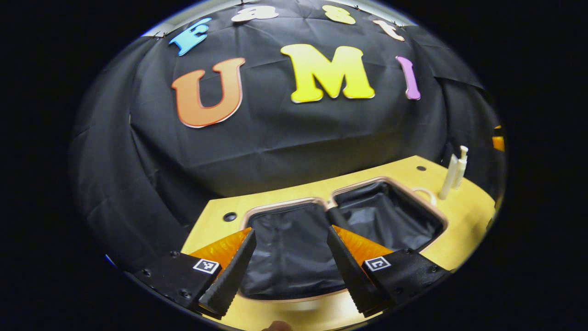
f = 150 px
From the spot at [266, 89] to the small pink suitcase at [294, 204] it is 43.0 centimetres.
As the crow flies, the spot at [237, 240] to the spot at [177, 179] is 57.1 centimetres.
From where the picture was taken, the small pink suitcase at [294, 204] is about 37.1 centimetres away.
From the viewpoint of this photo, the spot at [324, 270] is 19.5 centimetres away.
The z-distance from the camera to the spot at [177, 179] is 47.0 centimetres.
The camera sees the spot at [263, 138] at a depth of 48.9 centimetres.
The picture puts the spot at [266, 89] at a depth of 42.9 centimetres.
